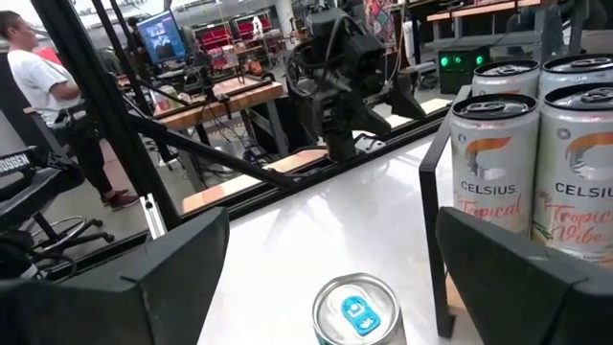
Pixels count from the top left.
<question>If the black-topped can at [573, 192] were shoved to the right across the picture, would it head toward the edge or the middle?</question>
<answer>The edge</answer>
<question>Cropping slivers off the image's lower edge, which object is lost sooner, the black frame rail at [445, 317] or the black-topped can at [573, 192]?</question>
<answer>The black frame rail</answer>
<question>The black-topped can at [573, 192] never gets reached by a sideways scan starting at the image centre if the scan goes which way, left or right?</question>
<answer>Left</answer>
<question>Sweeping left in the camera image, does the gripper travel away from or toward the black frame rail at [445, 317]?</question>
<answer>Away from</answer>
